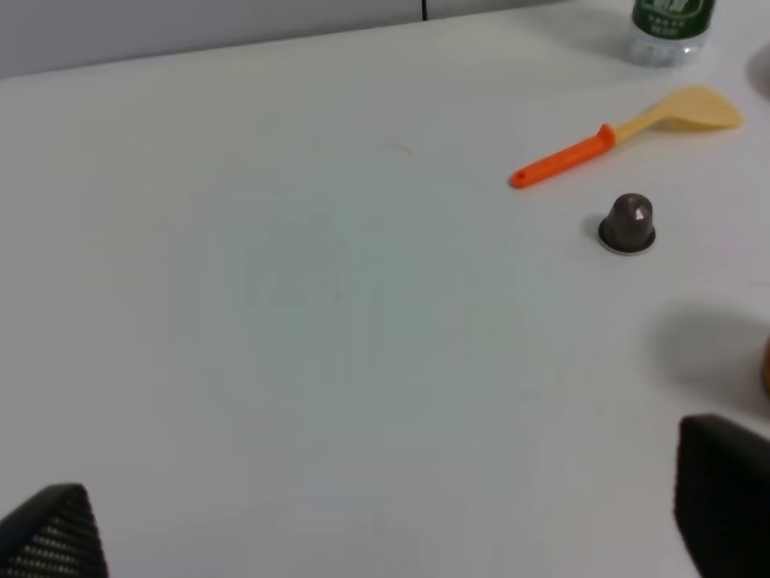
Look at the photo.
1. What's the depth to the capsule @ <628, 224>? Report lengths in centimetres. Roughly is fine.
Maybe 47 centimetres.
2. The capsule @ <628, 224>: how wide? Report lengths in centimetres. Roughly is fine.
I'd put it at 3 centimetres.
